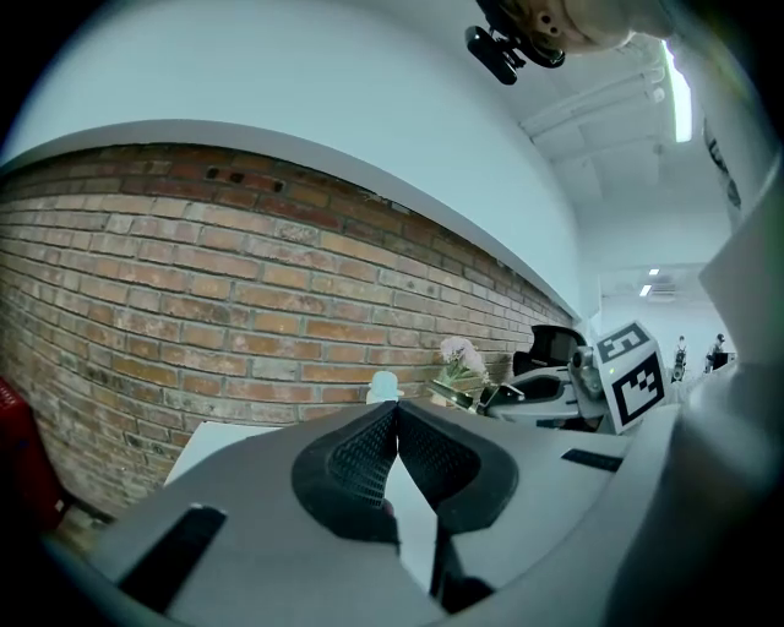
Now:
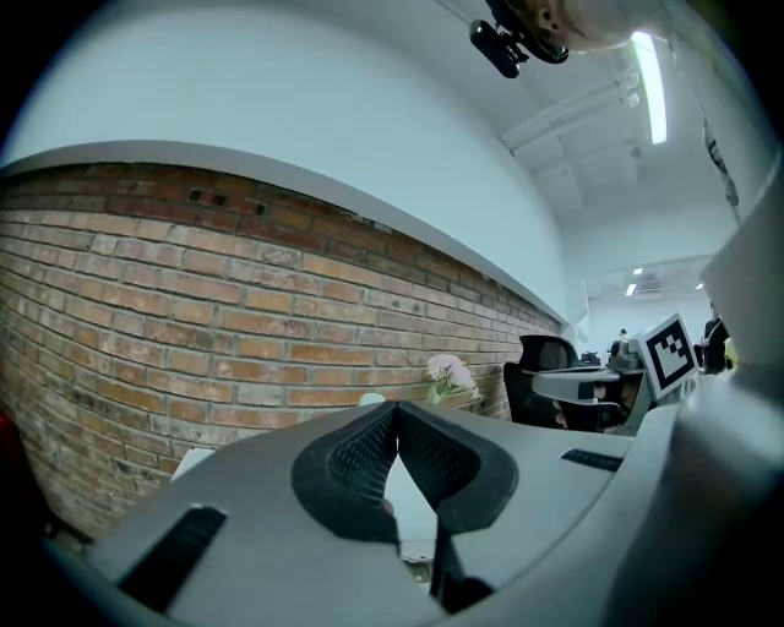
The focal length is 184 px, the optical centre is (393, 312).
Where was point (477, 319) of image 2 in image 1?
[490, 305]
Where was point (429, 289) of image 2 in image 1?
[444, 272]
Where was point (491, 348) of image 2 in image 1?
[503, 336]
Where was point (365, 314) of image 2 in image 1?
[380, 293]
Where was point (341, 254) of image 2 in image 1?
[358, 232]
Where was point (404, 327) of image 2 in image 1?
[418, 309]
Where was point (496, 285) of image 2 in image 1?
[511, 273]
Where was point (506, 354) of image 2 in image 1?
[517, 343]
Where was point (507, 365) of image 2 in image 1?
[517, 354]
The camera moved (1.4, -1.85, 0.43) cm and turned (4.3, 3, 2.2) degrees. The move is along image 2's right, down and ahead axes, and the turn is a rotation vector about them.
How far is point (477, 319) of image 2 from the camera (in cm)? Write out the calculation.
Same point in image 1: (490, 305)
Lens distortion: small
With the camera's turn undone = (490, 305) rotated by (-4.3, -3, -2.2) degrees = (478, 315)
Shift in y = 315 − 319 = -4 px, too small to triangulate
Depth by eye ≈ 82.3 cm
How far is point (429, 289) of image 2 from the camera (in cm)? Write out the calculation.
Same point in image 1: (444, 272)
Lens distortion: small
With the camera's turn undone = (444, 272) rotated by (-4.3, -3, -2.2) degrees = (432, 285)
Shift in y = 285 − 289 = -4 px, too small to triangulate
Depth by eye ≈ 66.7 cm
